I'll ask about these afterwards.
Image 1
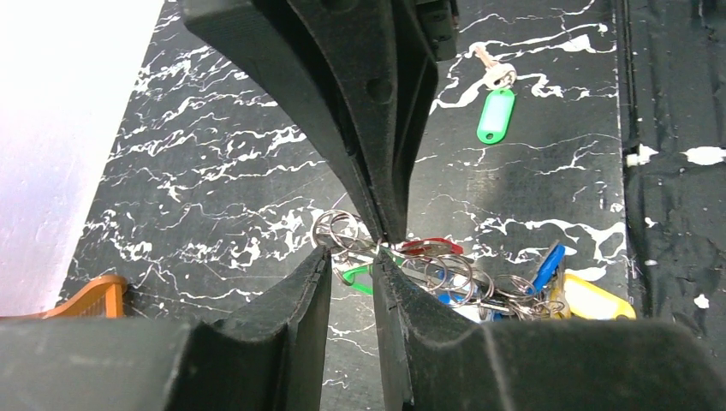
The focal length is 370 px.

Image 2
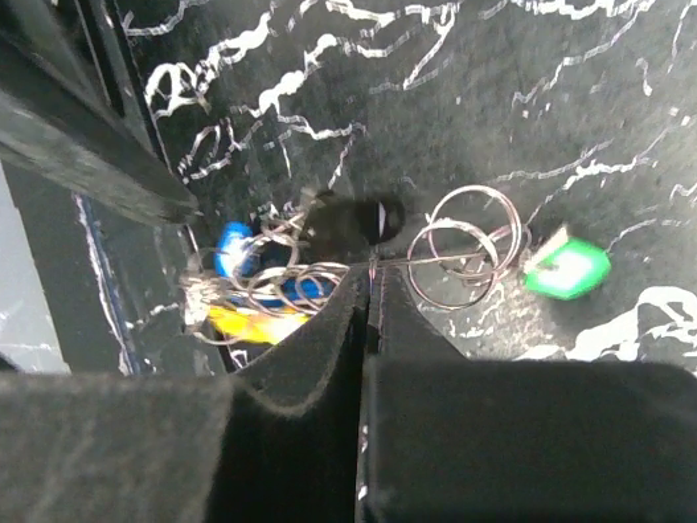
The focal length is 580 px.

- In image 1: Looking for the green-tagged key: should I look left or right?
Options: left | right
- right
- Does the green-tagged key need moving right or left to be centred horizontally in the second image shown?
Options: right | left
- left
